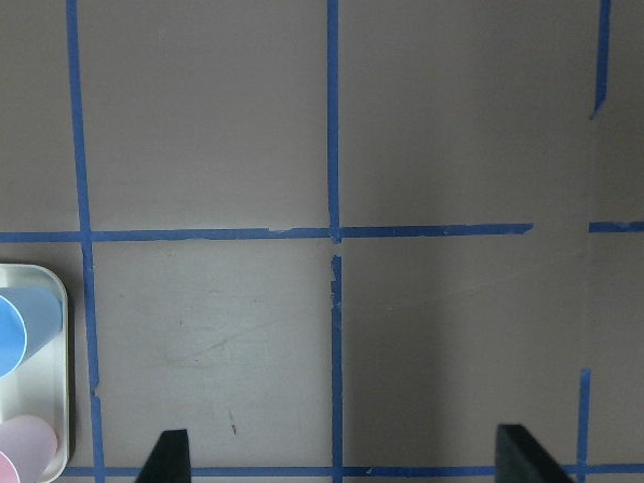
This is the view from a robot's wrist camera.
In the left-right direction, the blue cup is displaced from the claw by 29.9 centimeters left.
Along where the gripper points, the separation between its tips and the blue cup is 30.9 centimeters.
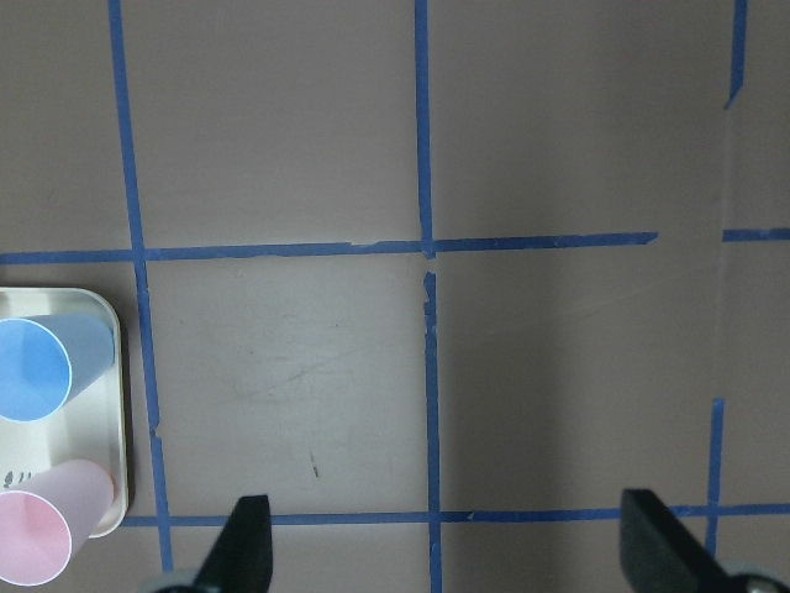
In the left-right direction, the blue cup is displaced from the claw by 25.1 centimeters left.
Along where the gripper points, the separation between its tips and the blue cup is 25.0 centimeters.
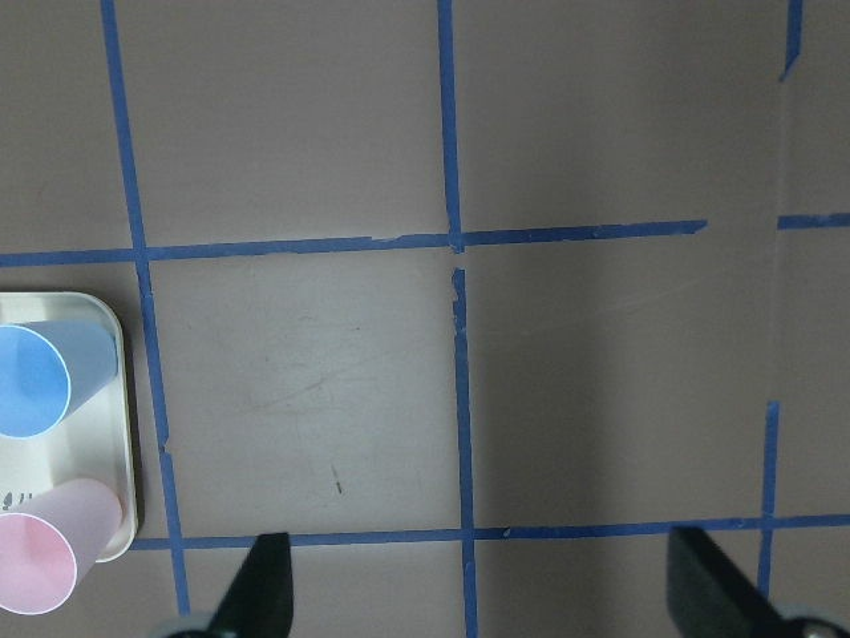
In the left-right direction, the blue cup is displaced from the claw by 25.1 centimeters left.
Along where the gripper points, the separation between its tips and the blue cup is 24.9 centimeters.
